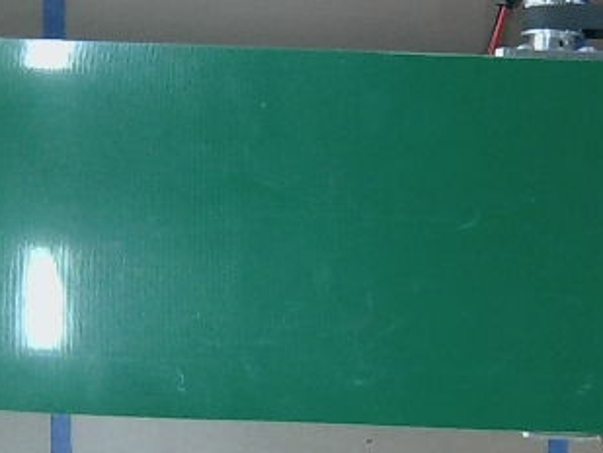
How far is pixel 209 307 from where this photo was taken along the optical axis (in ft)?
1.232

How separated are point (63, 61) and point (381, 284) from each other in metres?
0.152

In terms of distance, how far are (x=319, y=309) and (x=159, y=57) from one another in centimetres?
11.6

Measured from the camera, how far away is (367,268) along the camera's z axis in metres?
0.365

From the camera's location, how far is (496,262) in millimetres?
357

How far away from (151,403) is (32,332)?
56 millimetres

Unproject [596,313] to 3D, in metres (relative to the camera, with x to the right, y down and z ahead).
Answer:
(0.118, 0.034, 0.351)

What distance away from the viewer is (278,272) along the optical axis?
37.0cm

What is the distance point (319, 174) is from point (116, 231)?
8.5cm

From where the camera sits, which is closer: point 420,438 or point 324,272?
point 324,272

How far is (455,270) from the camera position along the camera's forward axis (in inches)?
14.14

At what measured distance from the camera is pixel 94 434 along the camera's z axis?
0.457 metres

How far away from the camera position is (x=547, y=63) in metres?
0.347

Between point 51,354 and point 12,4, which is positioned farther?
point 12,4

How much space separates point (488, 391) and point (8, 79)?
0.228 meters

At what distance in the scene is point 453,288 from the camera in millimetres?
360

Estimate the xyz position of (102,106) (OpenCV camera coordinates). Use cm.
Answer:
(-7.7, -4.7, 37.7)

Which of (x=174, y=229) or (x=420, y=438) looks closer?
(x=174, y=229)

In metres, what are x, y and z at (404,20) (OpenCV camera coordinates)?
(0.048, -0.094, 0.423)

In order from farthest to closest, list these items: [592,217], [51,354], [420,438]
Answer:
[420,438] → [51,354] → [592,217]

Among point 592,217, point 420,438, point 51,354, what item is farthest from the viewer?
point 420,438

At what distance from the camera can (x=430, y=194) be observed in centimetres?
35.9

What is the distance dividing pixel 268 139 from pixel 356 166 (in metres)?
0.036
